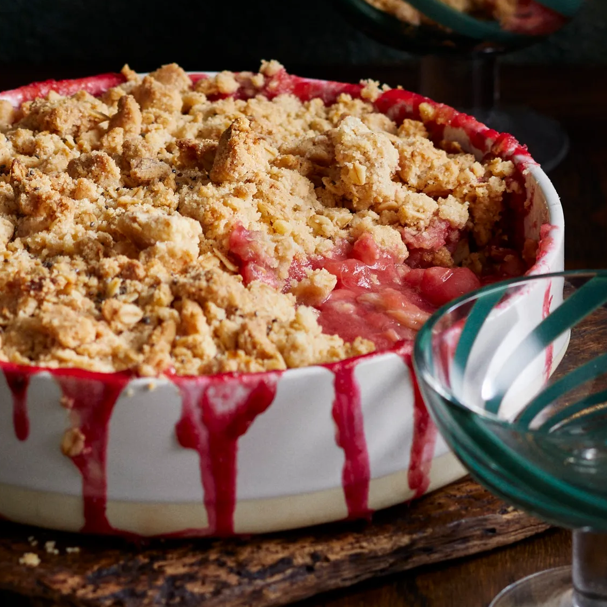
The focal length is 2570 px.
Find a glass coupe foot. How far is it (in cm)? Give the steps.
Position in the image: (531, 133)
Edges: (491, 108), (566, 153)
Apparent size = √((566 − 491)² + (153 − 108)²) = 87 px
Actual size ≈ 3.8 cm
Depth = focal length × actual size ÷ apparent size = 2570 × 3.8 ÷ 87 = 112.3 cm
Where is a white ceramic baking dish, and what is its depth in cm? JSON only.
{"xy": [134, 419], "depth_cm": 76.7}
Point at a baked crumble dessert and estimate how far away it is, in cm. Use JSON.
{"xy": [169, 228], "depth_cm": 82.5}
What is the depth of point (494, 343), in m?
0.79
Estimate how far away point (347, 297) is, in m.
0.83
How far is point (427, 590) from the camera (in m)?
0.79
